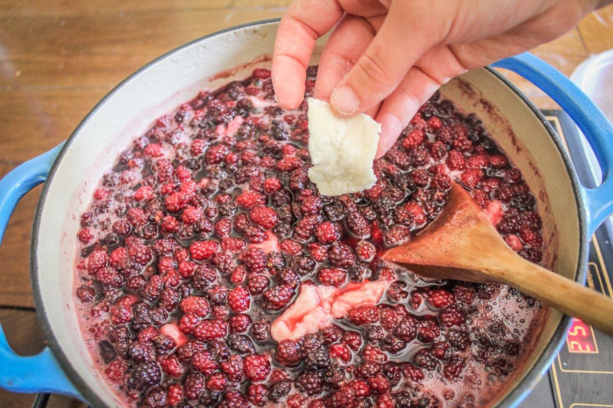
Tell me the distance between the surface at (536,284) and the white dough at (341,149).
126 mm
Which is the more distant of the surface at (144,173) and the surface at (203,303)?
the surface at (144,173)
Please estimate how far the surface at (461,55) lies from the surface at (203,303).
199 mm
depth of the white dough at (341,149)
324 mm
Who's farther from the camera here, the surface at (536,284) or the surface at (461,55)?
the surface at (461,55)
